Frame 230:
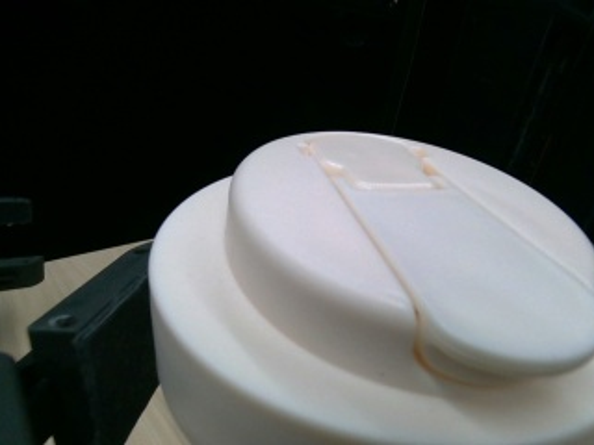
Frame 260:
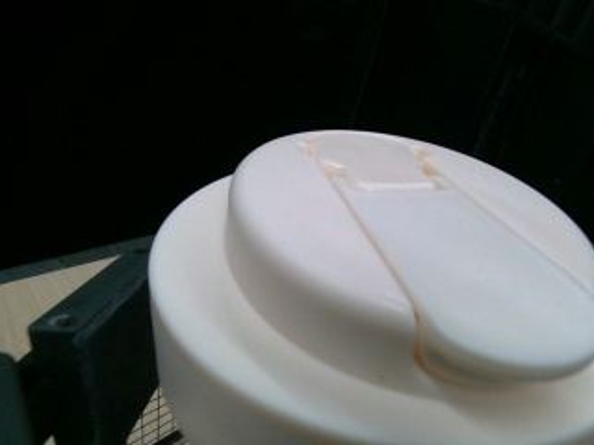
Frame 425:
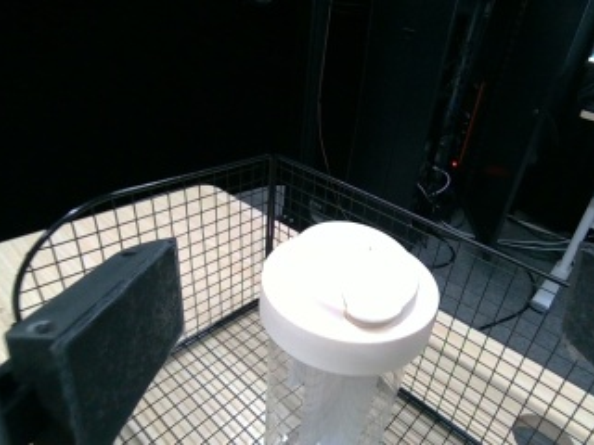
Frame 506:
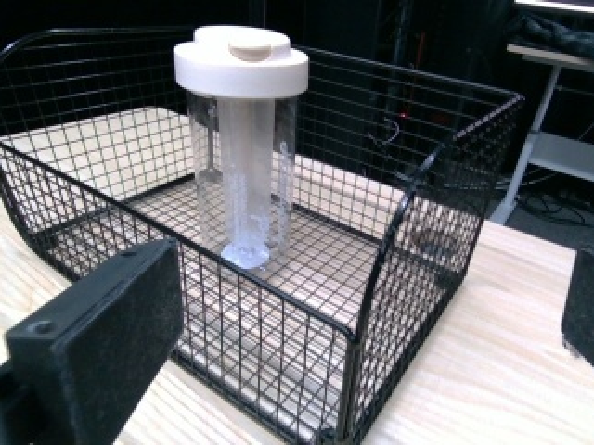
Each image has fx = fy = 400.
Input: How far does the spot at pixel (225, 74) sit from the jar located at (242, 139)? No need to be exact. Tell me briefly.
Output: About 4 centimetres, straight-line.
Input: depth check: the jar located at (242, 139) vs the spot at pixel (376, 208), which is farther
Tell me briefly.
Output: The spot at pixel (376, 208), I'd say.
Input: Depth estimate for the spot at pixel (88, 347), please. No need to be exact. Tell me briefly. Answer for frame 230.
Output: Its depth is about 6 centimetres.
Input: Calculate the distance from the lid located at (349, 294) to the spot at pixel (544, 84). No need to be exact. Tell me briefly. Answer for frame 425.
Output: ~143 centimetres
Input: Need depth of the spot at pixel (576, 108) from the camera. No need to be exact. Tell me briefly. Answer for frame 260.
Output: Somewhere near 126 centimetres.
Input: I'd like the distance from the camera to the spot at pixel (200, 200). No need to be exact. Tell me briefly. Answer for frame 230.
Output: Roughly 8 centimetres.
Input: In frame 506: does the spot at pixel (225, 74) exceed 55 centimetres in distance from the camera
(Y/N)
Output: N
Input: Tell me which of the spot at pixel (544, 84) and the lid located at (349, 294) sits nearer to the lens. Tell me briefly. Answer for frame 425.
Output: Closer: the lid located at (349, 294)
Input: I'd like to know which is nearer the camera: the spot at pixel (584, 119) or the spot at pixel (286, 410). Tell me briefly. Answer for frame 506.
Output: The spot at pixel (286, 410), I think.
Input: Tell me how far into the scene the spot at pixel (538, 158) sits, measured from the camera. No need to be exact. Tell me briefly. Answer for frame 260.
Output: It's about 139 centimetres away.
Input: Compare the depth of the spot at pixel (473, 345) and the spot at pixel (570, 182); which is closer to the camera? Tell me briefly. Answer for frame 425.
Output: The spot at pixel (473, 345) is nearer the lens.
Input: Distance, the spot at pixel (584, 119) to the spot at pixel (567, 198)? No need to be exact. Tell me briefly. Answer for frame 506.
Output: My estimate is 55 centimetres.
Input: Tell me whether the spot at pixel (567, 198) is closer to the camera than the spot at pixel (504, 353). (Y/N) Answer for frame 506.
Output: N
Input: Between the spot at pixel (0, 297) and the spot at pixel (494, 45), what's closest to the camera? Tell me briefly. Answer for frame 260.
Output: That would be the spot at pixel (0, 297).
